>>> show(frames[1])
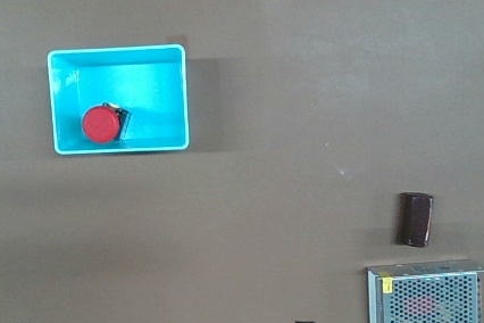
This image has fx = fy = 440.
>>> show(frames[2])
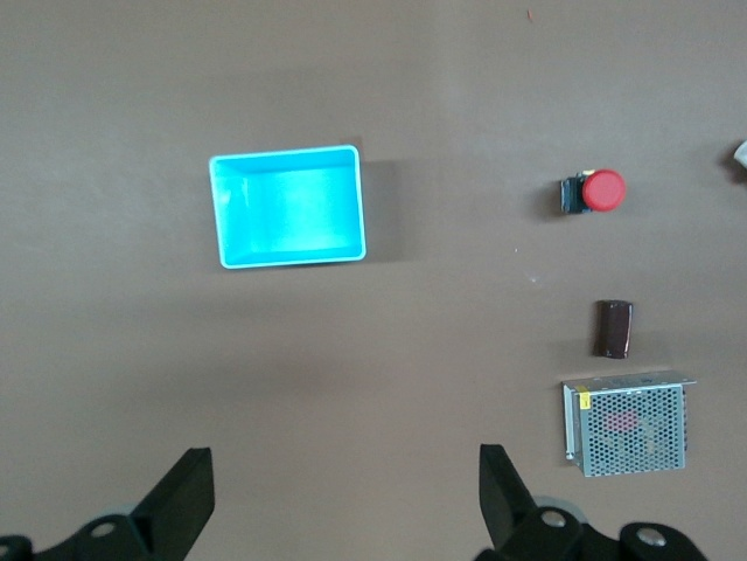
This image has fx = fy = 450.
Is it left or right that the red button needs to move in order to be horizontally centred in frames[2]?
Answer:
Left.
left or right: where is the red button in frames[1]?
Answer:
Left.
